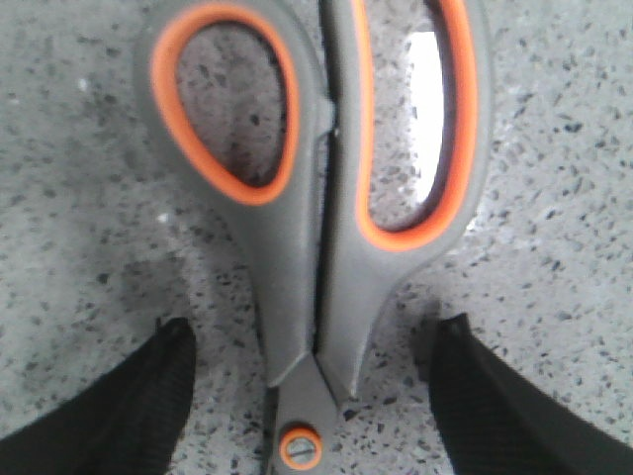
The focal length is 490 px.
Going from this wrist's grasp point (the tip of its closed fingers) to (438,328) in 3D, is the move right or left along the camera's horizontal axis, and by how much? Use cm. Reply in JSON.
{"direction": "right", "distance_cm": 2.9}

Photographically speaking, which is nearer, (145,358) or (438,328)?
(145,358)

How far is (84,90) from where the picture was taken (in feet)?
0.382

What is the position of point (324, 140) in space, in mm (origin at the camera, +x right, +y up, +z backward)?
(2, 19, -117)

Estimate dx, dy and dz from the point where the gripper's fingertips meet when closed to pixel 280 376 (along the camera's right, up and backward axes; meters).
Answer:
(-0.009, -0.006, -0.005)

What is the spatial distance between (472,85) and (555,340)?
0.227ft

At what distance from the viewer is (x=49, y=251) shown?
12.4cm

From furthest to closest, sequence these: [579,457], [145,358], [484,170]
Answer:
[484,170], [145,358], [579,457]

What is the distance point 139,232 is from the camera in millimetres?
123

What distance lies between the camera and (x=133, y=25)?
114mm

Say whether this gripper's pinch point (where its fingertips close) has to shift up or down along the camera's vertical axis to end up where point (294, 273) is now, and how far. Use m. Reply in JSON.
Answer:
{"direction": "up", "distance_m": 0.020}

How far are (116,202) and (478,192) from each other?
0.087 m

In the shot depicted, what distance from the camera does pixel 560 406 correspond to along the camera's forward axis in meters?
0.081

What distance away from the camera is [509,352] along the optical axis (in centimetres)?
12.7

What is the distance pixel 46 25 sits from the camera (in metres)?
0.114

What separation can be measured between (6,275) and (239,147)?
0.223ft

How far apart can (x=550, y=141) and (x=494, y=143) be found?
0.044 ft

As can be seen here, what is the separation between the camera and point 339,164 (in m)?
0.112

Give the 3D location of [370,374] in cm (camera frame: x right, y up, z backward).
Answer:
(1.4, -4.2, -13.0)

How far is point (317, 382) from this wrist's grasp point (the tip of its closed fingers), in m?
0.009

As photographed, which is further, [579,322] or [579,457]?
[579,322]

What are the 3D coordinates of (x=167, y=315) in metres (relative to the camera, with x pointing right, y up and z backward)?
(-0.039, -0.025, -0.127)

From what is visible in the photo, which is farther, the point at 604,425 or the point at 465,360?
the point at 604,425

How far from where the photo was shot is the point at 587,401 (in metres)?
0.130

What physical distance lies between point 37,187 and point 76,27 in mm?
39

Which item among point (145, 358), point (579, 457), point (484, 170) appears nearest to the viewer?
point (579, 457)
